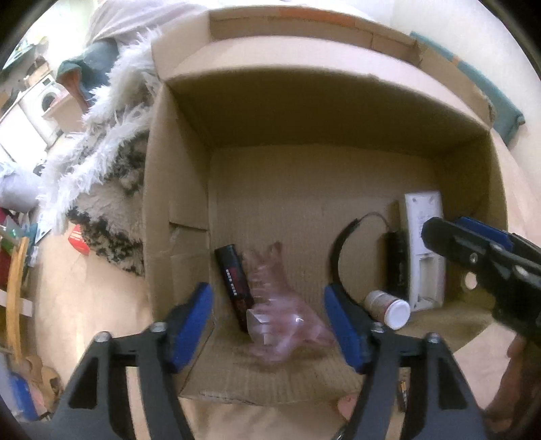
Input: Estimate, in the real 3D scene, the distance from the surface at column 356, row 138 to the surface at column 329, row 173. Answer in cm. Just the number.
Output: 4.4
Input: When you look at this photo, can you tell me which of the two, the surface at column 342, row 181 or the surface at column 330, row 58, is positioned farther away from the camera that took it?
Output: surface at column 342, row 181
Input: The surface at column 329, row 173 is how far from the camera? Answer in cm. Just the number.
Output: 19.0
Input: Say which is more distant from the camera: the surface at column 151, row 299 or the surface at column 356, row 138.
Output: surface at column 356, row 138
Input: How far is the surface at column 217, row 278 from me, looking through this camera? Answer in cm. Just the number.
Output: 18.1
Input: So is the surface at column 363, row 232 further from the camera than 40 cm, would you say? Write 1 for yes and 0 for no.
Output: 0
